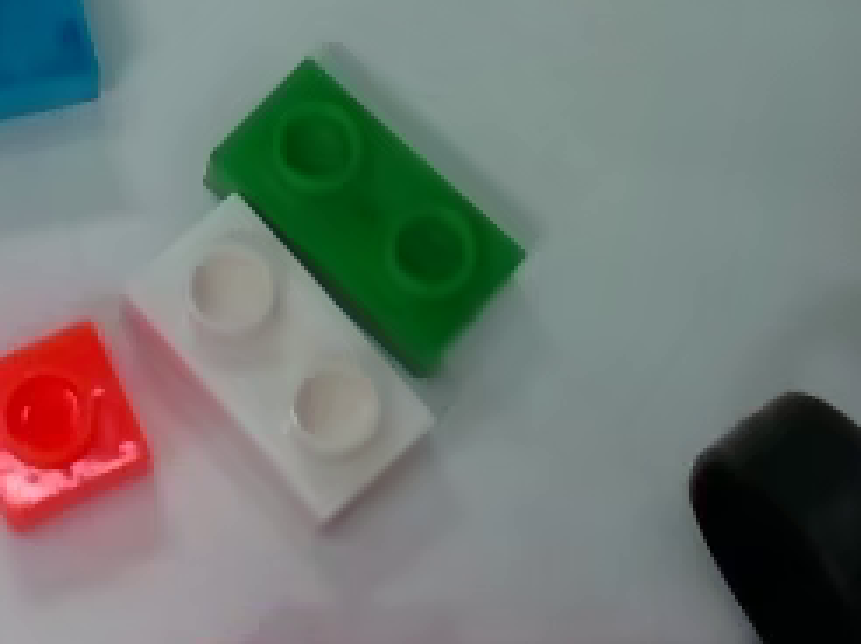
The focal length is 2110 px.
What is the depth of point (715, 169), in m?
0.230
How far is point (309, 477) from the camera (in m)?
0.210
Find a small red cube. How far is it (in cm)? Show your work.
Location: (47, 418)
Opposite edges: (17, 348), (84, 499)
Size in pixels = sqrt((84 - 17)^2 + (499 - 348)^2) = 165 px
Physical size: about 1.6 cm
Distance from the camera = focal length * physical size / size in pixels = 2110 * 1.6 / 165 = 20.5 cm
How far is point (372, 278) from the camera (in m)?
0.214
